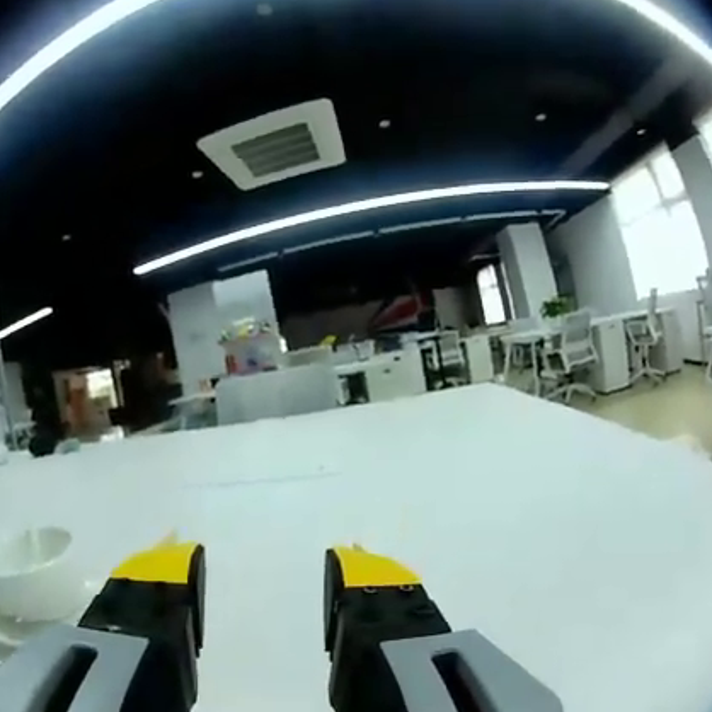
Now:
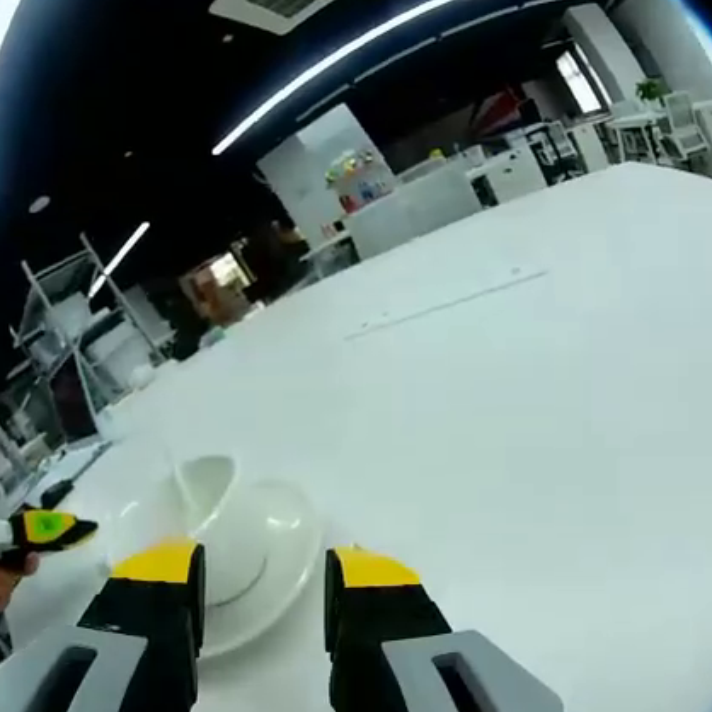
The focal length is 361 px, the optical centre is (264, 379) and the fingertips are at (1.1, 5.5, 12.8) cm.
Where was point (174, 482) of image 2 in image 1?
[26, 539]
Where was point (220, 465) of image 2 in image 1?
[61, 537]
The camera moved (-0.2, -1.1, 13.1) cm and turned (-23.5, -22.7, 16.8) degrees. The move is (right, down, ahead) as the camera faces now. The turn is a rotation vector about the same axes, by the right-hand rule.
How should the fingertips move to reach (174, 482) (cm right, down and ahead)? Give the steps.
Same point in image 1: (26, 539)
Lens distortion: too large to triangulate
Depth ≈ 23.0 cm
Right of the camera ≈ -6.0 cm
Down from the camera ≈ 6.9 cm
Offset = (right, down, depth) - fingertips = (-6.0, 6.9, 23.0) - (1.1, 5.5, 12.8) = (-7.1, 1.4, 10.2) cm
Would the fingertips close on that exact spot? no
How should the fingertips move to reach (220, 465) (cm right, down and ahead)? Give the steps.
Same point in image 1: (61, 537)
Lens distortion: too large to triangulate
Depth ≈ 20.8 cm
Right of the camera ≈ -2.6 cm
Down from the camera ≈ 5.1 cm
Offset = (right, down, depth) - fingertips = (-2.6, 5.1, 20.8) - (1.1, 5.5, 12.8) = (-3.7, -0.4, 8.0) cm
Would the fingertips close on that exact spot? no
